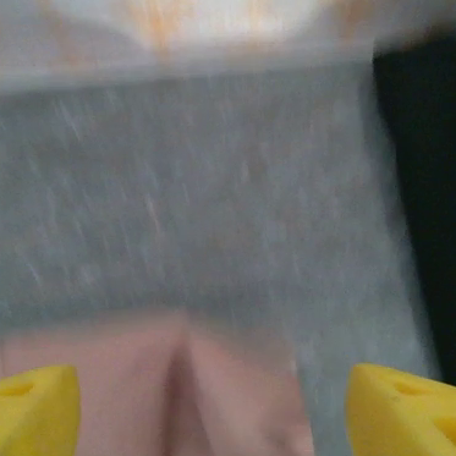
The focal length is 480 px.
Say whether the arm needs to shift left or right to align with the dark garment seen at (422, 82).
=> right
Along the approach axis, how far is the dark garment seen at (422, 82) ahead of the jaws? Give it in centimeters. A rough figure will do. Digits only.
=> 24
